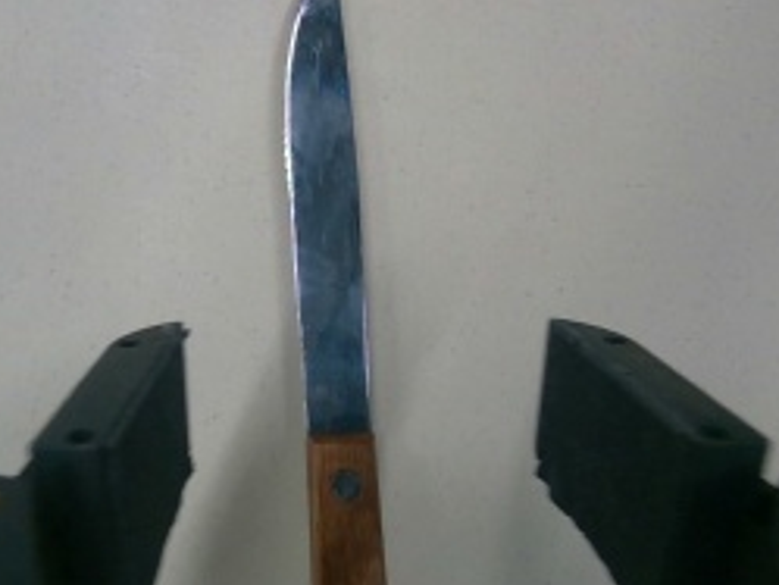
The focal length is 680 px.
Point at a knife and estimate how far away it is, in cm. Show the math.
Location: (333, 336)
Endpoints: (300, 328), (363, 325)
Span in pixels = √((363 - 300)² + (328 - 325)²) = 63 px
True span ≈ 1.3 cm
Distance from the camera = focal length × true span / span in pixels = 680 × 1.3 / 63 = 14.0 cm
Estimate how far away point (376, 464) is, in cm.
14.1
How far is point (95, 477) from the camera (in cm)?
6.7
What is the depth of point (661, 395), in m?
0.078
